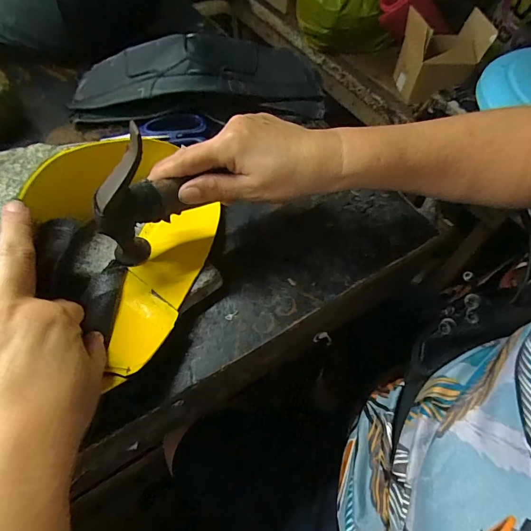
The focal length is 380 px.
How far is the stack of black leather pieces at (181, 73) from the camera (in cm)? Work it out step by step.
Edges: (72, 97), (323, 93)
Real span ≈ 30.2 cm
Apparent span = sqrt((323 - 72)^2 + (97 - 93)^2) = 251 px
Depth = focal length * real span / apparent span = 380 * 30.2 / 251 = 45.7 cm
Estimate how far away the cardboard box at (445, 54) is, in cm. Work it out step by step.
Edges: (403, 37), (496, 37)
Real span ≈ 21.9 cm
Apparent span = 496 - 403 = 93 px
Depth = focal length * real span / apparent span = 380 * 21.9 / 93 = 89.5 cm
